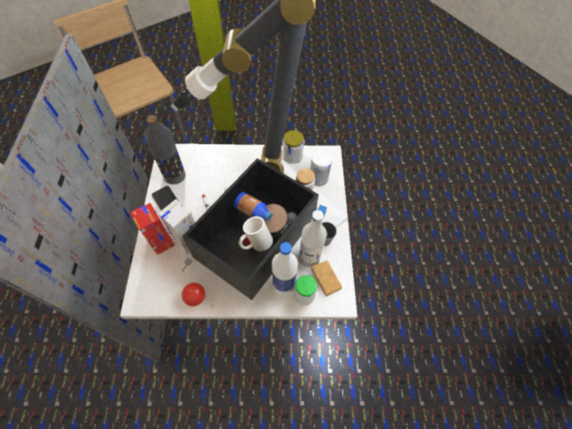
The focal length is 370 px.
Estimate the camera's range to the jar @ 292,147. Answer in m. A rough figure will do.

~1.4m

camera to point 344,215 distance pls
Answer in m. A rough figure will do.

~1.4m

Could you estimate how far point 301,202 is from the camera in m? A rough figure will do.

~1.3m

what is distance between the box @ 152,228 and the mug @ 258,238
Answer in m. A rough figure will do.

~0.3m

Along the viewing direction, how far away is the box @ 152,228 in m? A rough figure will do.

~1.1m

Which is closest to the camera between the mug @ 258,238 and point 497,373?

The mug @ 258,238

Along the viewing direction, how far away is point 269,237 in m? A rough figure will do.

~1.2m

